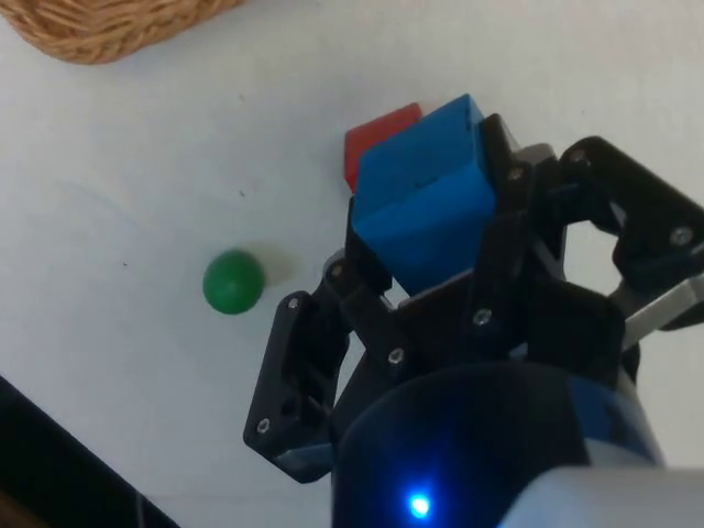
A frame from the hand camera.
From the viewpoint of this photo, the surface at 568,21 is 372 mm away.
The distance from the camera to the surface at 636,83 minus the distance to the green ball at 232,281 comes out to -60 mm.
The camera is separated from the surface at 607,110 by 407 mm.
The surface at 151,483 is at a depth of 692 mm.
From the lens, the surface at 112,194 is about 453 mm away.
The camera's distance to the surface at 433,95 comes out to 401 mm.
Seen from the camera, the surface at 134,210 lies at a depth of 462 mm.
